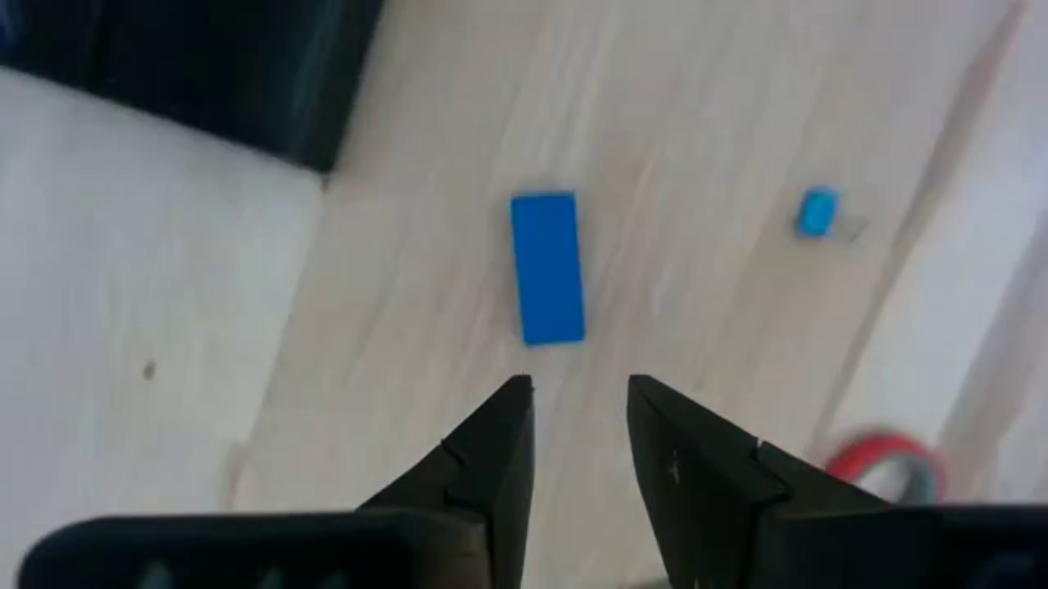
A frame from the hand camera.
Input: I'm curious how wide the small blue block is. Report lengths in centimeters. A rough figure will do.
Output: About 2 centimeters.
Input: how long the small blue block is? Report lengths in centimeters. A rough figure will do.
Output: About 5 centimeters.
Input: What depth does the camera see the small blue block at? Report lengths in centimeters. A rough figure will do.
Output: About 17 centimeters.
